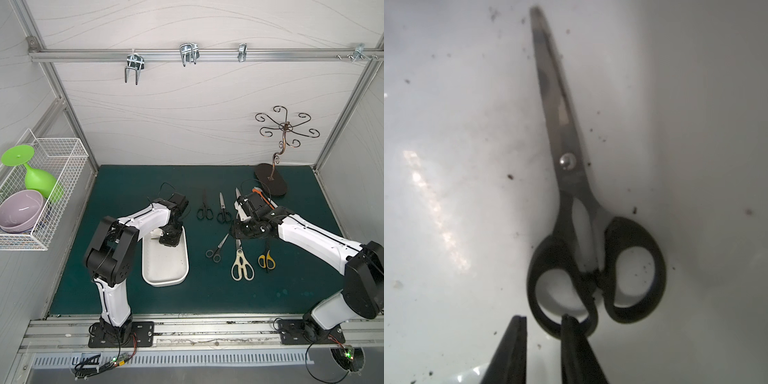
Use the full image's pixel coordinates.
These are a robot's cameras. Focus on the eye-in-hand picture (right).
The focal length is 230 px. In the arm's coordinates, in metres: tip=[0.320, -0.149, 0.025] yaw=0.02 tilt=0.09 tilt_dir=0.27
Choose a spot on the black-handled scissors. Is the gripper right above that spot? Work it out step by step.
Black-handled scissors: at (566, 158)
Where the gripper would land: (544, 310)
Gap right in the image ~ 0.008 m
Gap up in the image ~ 0.064 m
Image right, in the arm's axes = (cos(yaw), sin(yaw)) = (cos(0.02), sin(0.02)) = (1.000, 0.020)
Image up, in the arm's axes = (-sin(yaw), cos(yaw)) = (-0.020, 1.000)
Move = gap right * image right + gap up * image up = 0.008 * (1.000, 0.020) + 0.064 * (-0.020, 1.000) = (0.007, 0.064) m
Goal = tip + move = (0.320, -0.149) + (0.007, 0.064) = (0.327, -0.085) m
Length of the move = sqrt(0.007**2 + 0.064**2) = 0.064 m
Lined up (within 0.02 m)? 0.064 >= 0.02, so no
